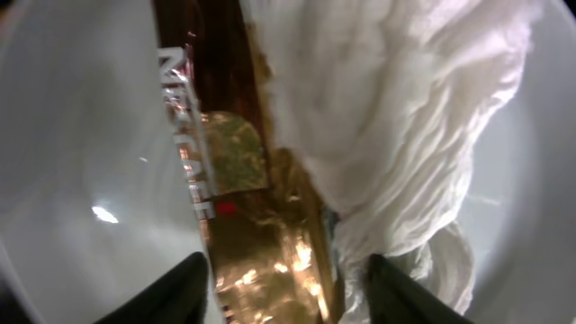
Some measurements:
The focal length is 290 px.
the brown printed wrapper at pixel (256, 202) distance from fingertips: 2.7 cm.
